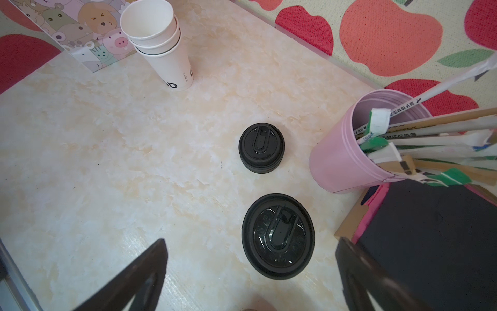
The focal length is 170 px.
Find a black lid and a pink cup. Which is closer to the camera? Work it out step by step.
Black lid: pixel (261, 145), depth: about 31.9 cm
Pink cup: pixel (344, 171), depth: about 24.5 cm
Comparison: 24.5 < 31.9
Answer: pink cup
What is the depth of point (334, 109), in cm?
39.2
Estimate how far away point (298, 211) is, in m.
0.207
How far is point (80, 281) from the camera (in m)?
0.293
